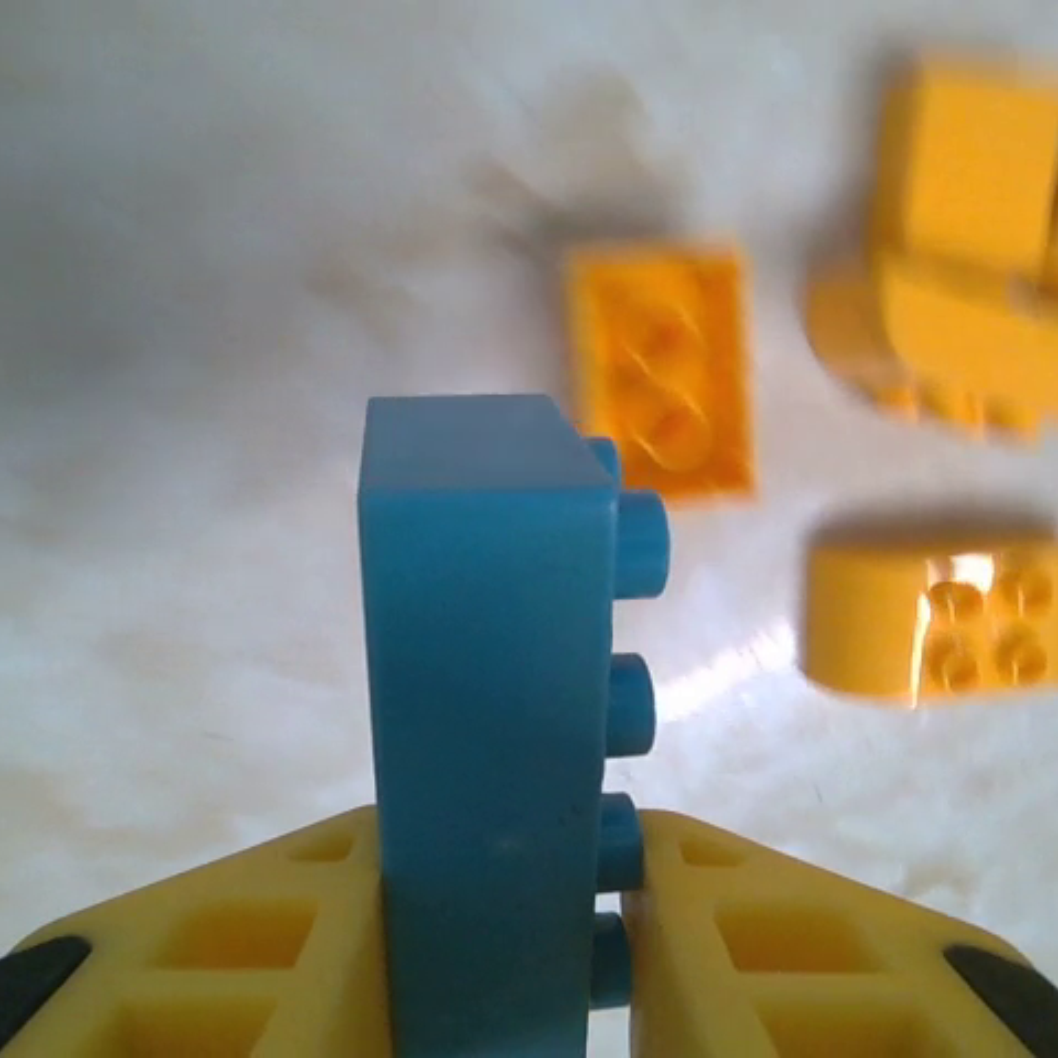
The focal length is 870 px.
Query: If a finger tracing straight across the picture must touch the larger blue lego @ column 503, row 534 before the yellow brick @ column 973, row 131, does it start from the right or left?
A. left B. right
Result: A
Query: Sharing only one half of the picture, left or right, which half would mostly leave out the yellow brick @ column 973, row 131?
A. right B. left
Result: B
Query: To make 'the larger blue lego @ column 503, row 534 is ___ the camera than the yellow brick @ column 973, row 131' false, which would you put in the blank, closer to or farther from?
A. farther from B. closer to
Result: A
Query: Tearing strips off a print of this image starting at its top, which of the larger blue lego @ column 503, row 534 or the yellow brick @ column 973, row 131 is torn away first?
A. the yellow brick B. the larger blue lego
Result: A
